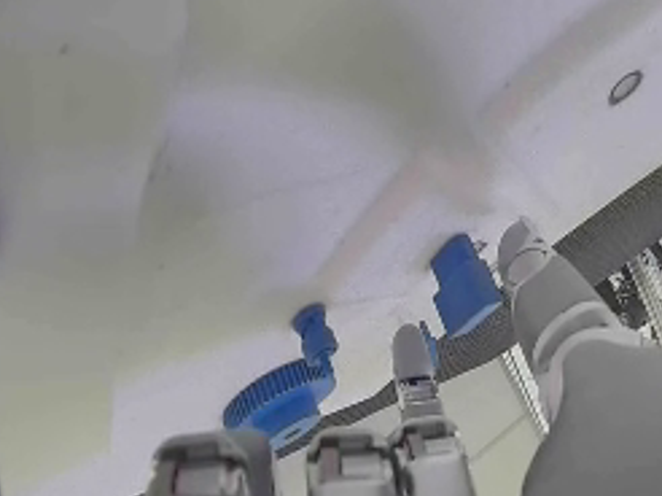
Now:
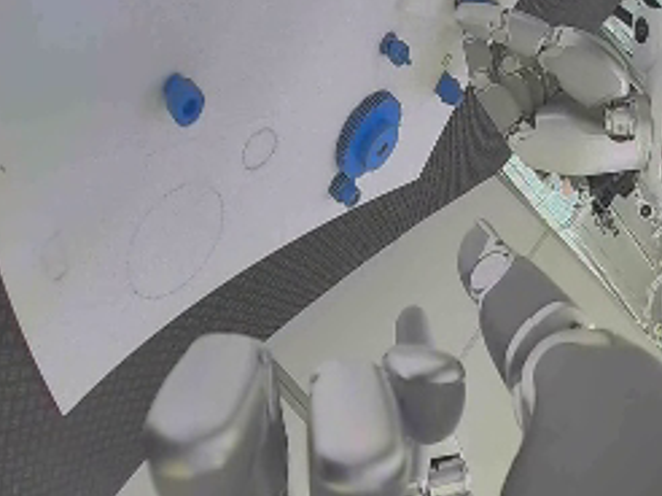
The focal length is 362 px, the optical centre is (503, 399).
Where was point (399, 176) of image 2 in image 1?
[342, 402]
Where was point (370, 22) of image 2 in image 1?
[261, 302]
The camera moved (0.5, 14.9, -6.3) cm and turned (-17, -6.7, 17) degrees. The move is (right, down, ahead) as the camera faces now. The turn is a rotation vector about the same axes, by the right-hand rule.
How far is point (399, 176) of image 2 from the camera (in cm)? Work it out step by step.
Same point in image 1: (342, 402)
Lens distortion: too large to triangulate
Depth: about 36.6 cm
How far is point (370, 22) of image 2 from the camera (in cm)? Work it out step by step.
Same point in image 1: (261, 302)
Lens distortion: too large to triangulate
Depth: about 16.4 cm
